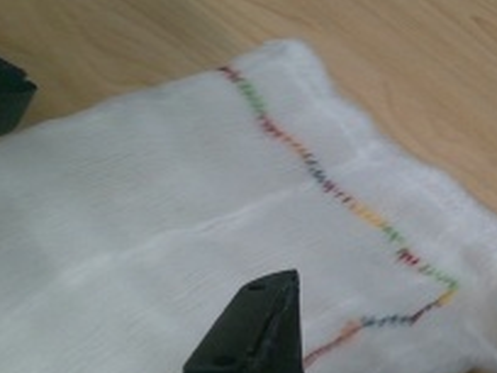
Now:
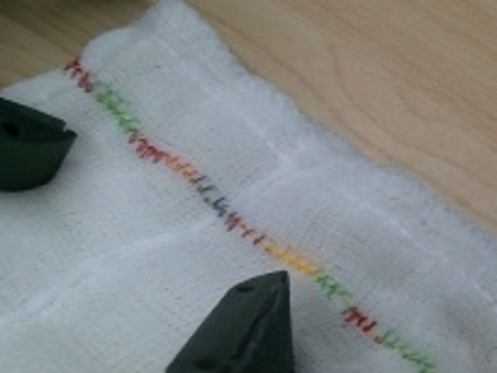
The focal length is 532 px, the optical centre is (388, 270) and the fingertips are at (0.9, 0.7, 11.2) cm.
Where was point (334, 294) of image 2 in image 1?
[394, 239]
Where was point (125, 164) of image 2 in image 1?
[257, 137]
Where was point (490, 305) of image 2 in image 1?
[492, 251]
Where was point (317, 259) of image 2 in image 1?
[384, 216]
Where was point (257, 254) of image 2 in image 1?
[343, 210]
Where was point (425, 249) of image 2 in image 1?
[452, 217]
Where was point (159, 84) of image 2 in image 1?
[283, 89]
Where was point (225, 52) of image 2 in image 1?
[329, 78]
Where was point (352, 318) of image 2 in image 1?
[403, 256]
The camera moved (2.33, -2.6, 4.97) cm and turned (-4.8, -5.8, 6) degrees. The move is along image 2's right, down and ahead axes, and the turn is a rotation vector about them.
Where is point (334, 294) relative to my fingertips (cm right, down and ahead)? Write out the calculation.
Match in image 1: (394, 239)
Lens distortion: small
Corrected for the turn = (394, 239) rotated by (4.8, 5.8, -6) degrees = (443, 190)
Shift in x = 443 - 334 = 109 px
Pixels from centre = 443 - 388 = 55 px
Depth = (focal length × move right - pixels from centre × move ahead) / shift = (532 × 2.33 - 55 × 4.97) / 109 = (1239.56 - 273.35) / 109 = 966.21 / 109 = 8.9 cm
Right of the camera = (x - centre x) × depth / focal length = (334 - 388) × 8.9 / 532 = -0.9 cm
Down from the camera = (y - centre y) × depth / focal length = (294 - 270) × 8.9 / 532 = 0.4 cm
Offset = (right, down, depth) - fingertips = (-0.9, 0.4, 8.9) - (0.9, 0.7, 11.2) = (-1.8, -0.3, -2.3) cm
Between the fingers? yes
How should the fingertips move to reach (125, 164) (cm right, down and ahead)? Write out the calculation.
Match in image 1: (257, 137)
Lens distortion: small
Corrected for the turn = (257, 137) rotated by (4.8, 5.8, -6) degrees = (295, 104)
Shift in x = 295 - 125 = 170 px
Pixels from centre = 295 - 388 = -93 px
Depth = (focal length × move right - pixels from centre × move ahead) / shift = (532 × 2.33 - (-93) × 4.97) / 170 = (1239.56 - (-462.21)) / 170 = 1701.77 / 170 = 10.0 cm
Right of the camera = (x - centre x) × depth / focal length = (125 - 388) × 10.0 / 532 = -4.9 cm
Down from the camera = (y - centre y) × depth / focal length = (164 - 270) × 10.0 / 532 = -2.0 cm
Offset = (right, down, depth) - fingertips = (-4.9, -2.0, 10.0) - (0.9, 0.7, 11.2) = (-5.8, -2.7, -1.2) cm
Between the fingers? no
